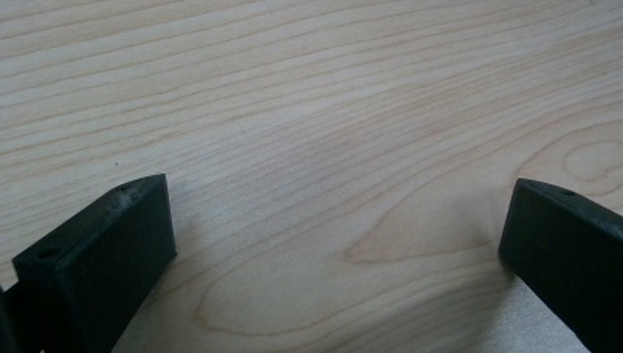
> Which lies at the greater depth: the point at (394, 183) or the point at (92, 11)? Return JSON.
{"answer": "point at (92, 11)"}
> How much is the distance from the point at (490, 181) to the point at (113, 262) (millimetres)? Return JSON.
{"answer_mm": 105}
> What's the range from the camera to the point at (502, 347) (millimetres)? Return JSON.
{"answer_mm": 86}
> Next, the distance between the point at (92, 11) and the point at (502, 347). I need it in millimetres. Return JSON.
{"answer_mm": 183}
> Can you tell how far the point at (110, 262) is from the camera (millimetres)? Return JSON.
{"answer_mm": 63}
> checking depth order, the point at (113, 262) or the point at (444, 311) nearer the camera? Return JSON.
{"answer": "point at (113, 262)"}
